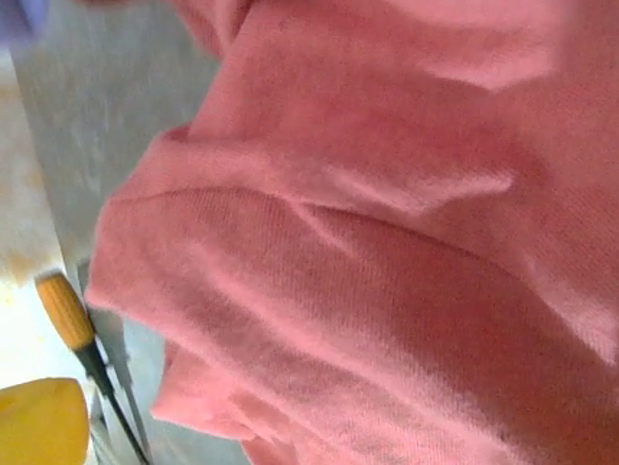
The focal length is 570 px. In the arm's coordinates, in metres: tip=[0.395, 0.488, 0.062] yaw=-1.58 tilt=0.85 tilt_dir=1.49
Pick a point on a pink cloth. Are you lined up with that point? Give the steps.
Pink cloth: pixel (488, 181)
Where the gripper would land if lowered straight down: (410, 376)
Gap right in the image: about 0.004 m
Gap up in the image: about 0.035 m
Image right, in the arm's axes = (cos(yaw), sin(yaw)) = (cos(-1.58), sin(-1.58)) = (-0.009, -1.000)
Image up, in the arm's axes = (-sin(yaw), cos(yaw)) = (1.000, -0.009)
Move = gap right * image right + gap up * image up = 0.004 * (-0.009, -1.000) + 0.035 * (1.000, -0.009) = (0.035, -0.004) m
Target = tip + move = (0.395, 0.488) + (0.035, -0.004) = (0.430, 0.484) m
Distance to move = sqrt(0.035^2 + (-0.004)^2) = 0.035 m
Lined up (within 0.02 m)? 0.035 >= 0.02, so no
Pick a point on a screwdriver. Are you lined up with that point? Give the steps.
Screwdriver: pixel (64, 308)
Where the gripper would land if lowered straight down: (410, 376)
Gap right in the image: about -0.324 m
Gap up in the image: about -0.153 m (as if seen from straight overhead; perspective puts the point's pixel above the landing spot)
Image right, in the arm's axes = (cos(yaw), sin(yaw)) = (cos(-1.58), sin(-1.58)) = (-0.009, -1.000)
Image up, in the arm's axes = (-sin(yaw), cos(yaw)) = (1.000, -0.009)
Move = gap right * image right + gap up * image up = -0.324 * (-0.009, -1.000) + (-0.153) * (1.000, -0.009) = (-0.150, 0.325) m
Target = tip + move = (0.395, 0.488) + (-0.150, 0.325) = (0.245, 0.813) m
Distance to move = sqrt((-0.150)^2 + 0.325^2) = 0.358 m
Lined up (within 0.02 m)? 0.358 >= 0.02, so no
